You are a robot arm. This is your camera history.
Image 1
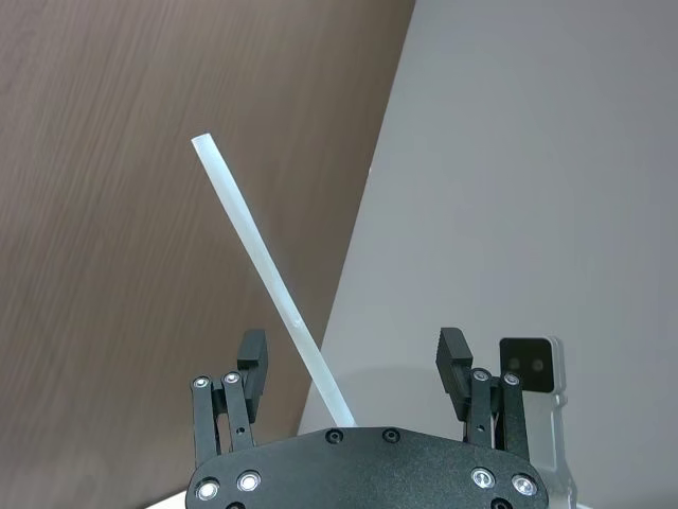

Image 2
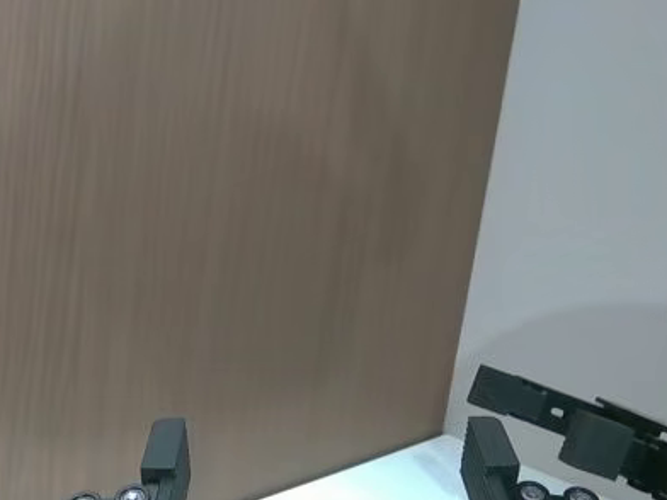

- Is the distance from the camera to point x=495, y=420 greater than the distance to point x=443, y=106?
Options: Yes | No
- No
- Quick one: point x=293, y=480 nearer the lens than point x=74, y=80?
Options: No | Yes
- No
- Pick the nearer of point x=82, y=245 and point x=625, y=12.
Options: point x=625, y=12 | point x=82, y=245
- point x=82, y=245
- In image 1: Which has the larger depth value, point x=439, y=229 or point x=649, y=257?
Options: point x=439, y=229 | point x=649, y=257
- point x=439, y=229
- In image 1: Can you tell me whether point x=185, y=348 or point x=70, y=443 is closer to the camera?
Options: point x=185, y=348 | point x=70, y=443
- point x=70, y=443
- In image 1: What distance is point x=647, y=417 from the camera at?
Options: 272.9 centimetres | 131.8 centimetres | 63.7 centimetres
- 63.7 centimetres
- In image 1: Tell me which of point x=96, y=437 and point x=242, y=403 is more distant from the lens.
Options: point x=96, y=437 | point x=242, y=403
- point x=96, y=437
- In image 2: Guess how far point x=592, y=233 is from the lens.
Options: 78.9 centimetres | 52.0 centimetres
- 78.9 centimetres
